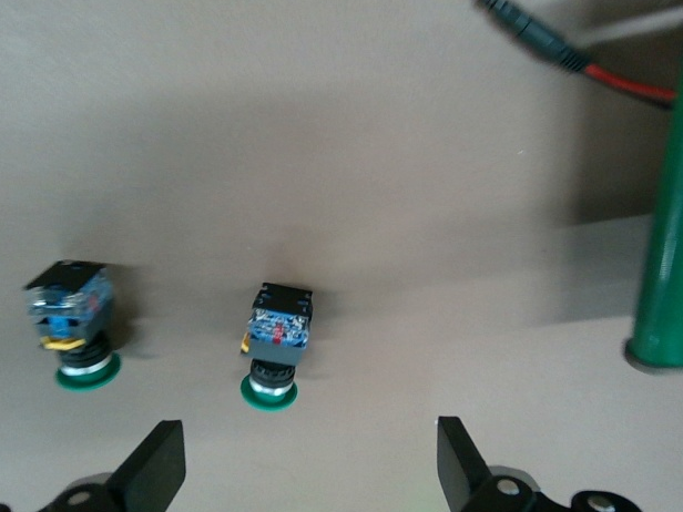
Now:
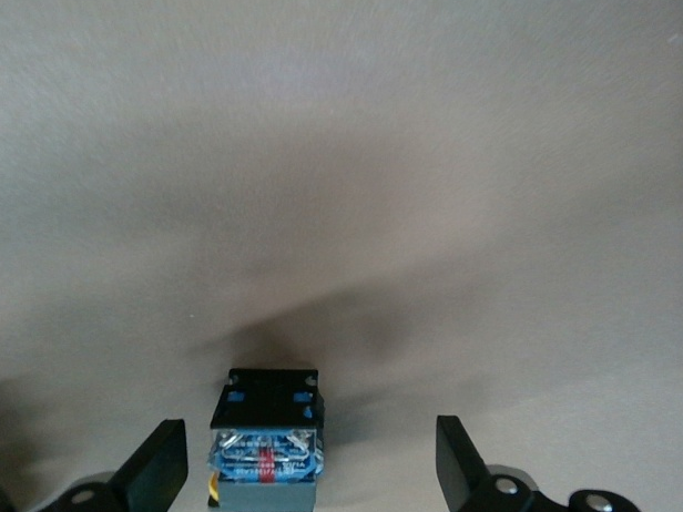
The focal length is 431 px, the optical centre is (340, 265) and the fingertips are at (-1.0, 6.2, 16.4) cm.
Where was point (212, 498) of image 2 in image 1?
[243, 350]
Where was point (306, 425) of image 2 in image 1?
[303, 315]
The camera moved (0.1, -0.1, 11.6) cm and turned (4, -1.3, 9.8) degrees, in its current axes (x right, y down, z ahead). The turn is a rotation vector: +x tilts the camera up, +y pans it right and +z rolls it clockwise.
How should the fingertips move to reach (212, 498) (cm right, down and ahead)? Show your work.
In image 1: (243, 350)
Lens distortion: small
With the camera's turn undone = (243, 350) rotated by (-4, 1.3, -9.8) degrees = (270, 396)
Parallax in y = 396 - 498 = -102 px
Pixels from centre = 396 - 265 = 131 px
Depth = (focal length × move down - pixels from centre × move ahead) / parallax = (431 × (-0.1) - 131 × 11.6) / (-102) = (-43.1 - 1519.6) / (-102) = -1562.7 / (-102) = 15.3 cm
Right of the camera = (x - centre x) × depth / focal length = (212 - 340) × 15.3 / 431 = -4.5 cm
Down from the camera = (y - centre y) × depth / focal length = (498 - 265) × 15.3 / 431 = 8.3 cm
Offset = (right, down, depth) - fingertips = (-4.5, 8.3, 15.3) - (-1.0, 6.2, 16.4) = (-3.5, 2.1, -1.1) cm
Between the fingers? no
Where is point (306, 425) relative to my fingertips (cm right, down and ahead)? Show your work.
In image 1: (303, 315)
Lens distortion: small
With the camera's turn undone = (303, 315) rotated by (-4, 1.3, -9.8) degrees = (324, 350)
Parallax in y = 350 - 425 = -75 px
Pixels from centre = 350 - 265 = 85 px
Depth = (focal length × move down - pixels from centre × move ahead) / parallax = (431 × (-0.1) - 85 × 11.6) / (-75) = (-43.1 - 986) / (-75) = -1029.1 / (-75) = 13.7 cm
Right of the camera = (x - centre x) × depth / focal length = (306 - 340) × 13.7 / 431 = -1.1 cm
Down from the camera = (y - centre y) × depth / focal length = (425 - 265) × 13.7 / 431 = 5.1 cm
Offset = (right, down, depth) - fingertips = (-1.1, 5.1, 13.7) - (-1.0, 6.2, 16.4) = (-0.1, -1.1, -2.7) cm
Between the fingers? maybe
